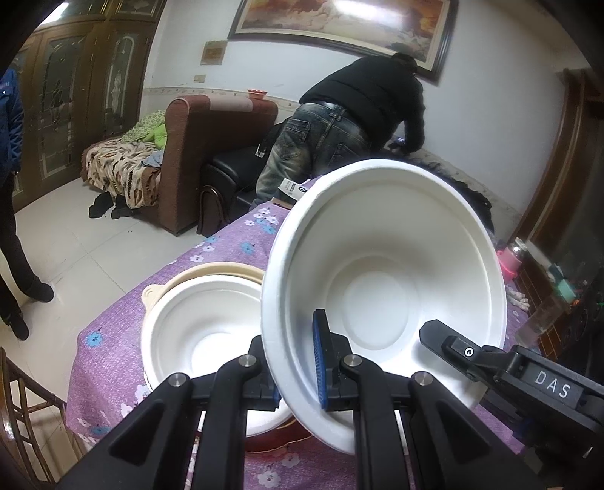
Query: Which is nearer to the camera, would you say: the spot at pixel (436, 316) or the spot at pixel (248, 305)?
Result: the spot at pixel (436, 316)
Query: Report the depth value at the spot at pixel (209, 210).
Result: 141.3 centimetres
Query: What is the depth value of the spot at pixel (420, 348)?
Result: 12.9 centimetres
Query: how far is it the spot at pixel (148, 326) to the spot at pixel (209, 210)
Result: 141.9 centimetres
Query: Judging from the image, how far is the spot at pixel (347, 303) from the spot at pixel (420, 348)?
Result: 6.0 centimetres
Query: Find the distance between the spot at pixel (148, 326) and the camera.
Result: 12.3 centimetres
